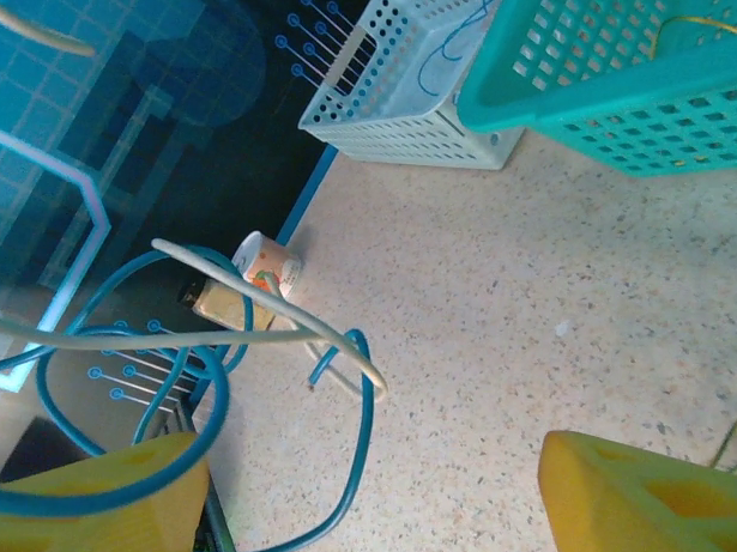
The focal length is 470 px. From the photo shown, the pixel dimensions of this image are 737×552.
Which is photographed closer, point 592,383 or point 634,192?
point 592,383

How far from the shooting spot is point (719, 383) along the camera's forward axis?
19.1 cm

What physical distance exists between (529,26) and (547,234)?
12.0 centimetres

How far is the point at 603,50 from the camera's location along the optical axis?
0.883 ft

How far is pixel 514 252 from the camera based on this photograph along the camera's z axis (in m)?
0.314

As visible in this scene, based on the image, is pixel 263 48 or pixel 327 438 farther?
pixel 263 48

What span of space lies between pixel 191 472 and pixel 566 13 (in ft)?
0.944

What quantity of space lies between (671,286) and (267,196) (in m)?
0.582

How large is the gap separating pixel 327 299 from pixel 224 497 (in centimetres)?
22.2

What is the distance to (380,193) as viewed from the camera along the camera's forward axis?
0.502 meters

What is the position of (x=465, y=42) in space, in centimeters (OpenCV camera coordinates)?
(10.3, -24.8, 49.9)

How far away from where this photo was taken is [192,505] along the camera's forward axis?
0.088 metres

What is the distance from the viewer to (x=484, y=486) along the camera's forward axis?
9.84 inches

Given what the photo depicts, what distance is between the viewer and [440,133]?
0.345 meters

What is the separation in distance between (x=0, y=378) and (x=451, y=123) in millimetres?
631

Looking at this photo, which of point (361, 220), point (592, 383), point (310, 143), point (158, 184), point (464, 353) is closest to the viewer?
point (592, 383)

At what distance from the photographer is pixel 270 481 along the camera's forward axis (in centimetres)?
40.9

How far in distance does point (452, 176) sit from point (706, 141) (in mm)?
226

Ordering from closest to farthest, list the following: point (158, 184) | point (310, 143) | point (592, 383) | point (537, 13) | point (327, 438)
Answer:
point (592, 383) < point (537, 13) < point (327, 438) < point (158, 184) < point (310, 143)

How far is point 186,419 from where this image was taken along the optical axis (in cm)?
64.1

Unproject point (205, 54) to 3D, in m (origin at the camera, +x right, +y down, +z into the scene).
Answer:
(-0.221, -0.300, 0.633)

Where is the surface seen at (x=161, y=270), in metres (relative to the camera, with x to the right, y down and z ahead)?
(-0.292, -0.008, 0.655)

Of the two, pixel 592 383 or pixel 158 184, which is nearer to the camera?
pixel 592 383
